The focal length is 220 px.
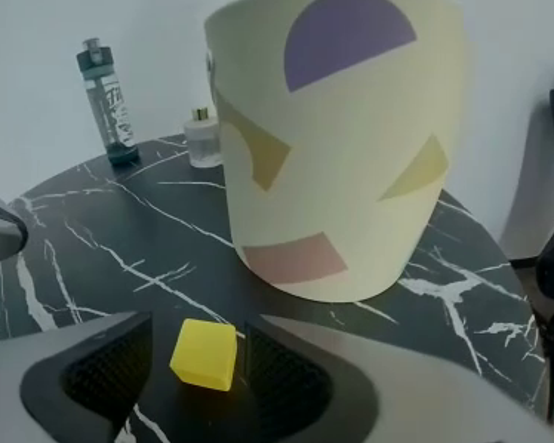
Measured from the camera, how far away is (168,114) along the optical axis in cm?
55.8

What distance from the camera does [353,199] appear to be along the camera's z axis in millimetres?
117

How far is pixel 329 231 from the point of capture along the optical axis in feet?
0.43

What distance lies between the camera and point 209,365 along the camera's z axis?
0.10 metres

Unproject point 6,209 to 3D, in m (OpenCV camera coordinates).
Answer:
(-0.170, -0.004, 0.076)

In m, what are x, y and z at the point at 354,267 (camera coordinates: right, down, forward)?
(0.051, 0.029, 0.149)

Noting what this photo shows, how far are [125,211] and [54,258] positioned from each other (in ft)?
0.37

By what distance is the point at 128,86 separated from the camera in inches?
19.11

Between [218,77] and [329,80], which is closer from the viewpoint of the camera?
[329,80]

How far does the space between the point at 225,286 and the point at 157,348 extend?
71mm

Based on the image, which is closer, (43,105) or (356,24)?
(356,24)

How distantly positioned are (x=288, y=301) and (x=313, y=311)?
20 millimetres

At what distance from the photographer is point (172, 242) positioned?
0.21 meters

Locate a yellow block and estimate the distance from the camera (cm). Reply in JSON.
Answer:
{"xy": [208, 357], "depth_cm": 10.9}

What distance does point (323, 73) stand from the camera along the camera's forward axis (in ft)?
0.27

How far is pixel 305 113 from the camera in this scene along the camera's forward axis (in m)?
0.10

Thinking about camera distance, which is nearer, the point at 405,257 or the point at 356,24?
the point at 356,24

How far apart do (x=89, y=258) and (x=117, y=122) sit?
0.32m
